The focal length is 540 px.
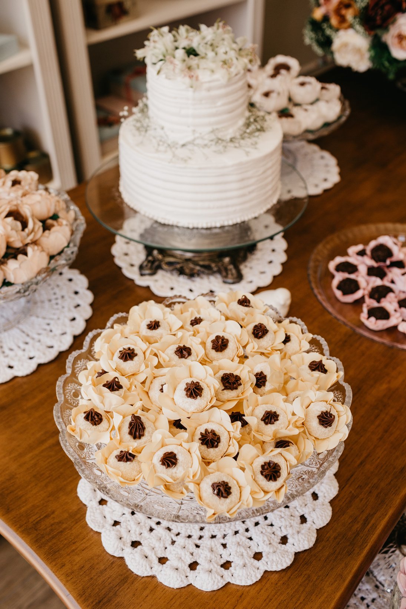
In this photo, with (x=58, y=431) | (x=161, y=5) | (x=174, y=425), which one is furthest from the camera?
(x=161, y=5)

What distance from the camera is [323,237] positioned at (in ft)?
3.97

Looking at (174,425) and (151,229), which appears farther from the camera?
(151,229)

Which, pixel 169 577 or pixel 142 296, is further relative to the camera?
pixel 142 296

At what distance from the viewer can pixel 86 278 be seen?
1.10 meters

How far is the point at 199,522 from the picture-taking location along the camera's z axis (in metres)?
0.60

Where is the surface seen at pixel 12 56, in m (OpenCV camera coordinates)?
(-0.51, -0.66, 1.45)

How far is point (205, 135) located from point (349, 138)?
0.77 m

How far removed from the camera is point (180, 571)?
2.19 ft

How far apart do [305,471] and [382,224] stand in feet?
2.44

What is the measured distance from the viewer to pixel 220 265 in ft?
3.60

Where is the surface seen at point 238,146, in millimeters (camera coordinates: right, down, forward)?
(65, -285, 980)

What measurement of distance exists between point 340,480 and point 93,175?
864 millimetres

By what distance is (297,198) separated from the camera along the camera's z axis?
1155 millimetres

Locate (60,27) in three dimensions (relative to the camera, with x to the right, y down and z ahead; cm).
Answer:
(-40, -78, 153)

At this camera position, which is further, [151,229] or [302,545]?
[151,229]

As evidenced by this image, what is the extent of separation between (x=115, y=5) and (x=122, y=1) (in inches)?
1.2

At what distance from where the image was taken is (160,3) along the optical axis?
1863mm

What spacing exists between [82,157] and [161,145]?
0.93 m

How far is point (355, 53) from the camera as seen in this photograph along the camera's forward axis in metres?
1.45

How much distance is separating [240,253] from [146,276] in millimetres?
202

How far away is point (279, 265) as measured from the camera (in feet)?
3.70

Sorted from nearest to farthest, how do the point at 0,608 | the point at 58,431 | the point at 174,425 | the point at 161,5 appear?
the point at 174,425 → the point at 58,431 → the point at 0,608 → the point at 161,5
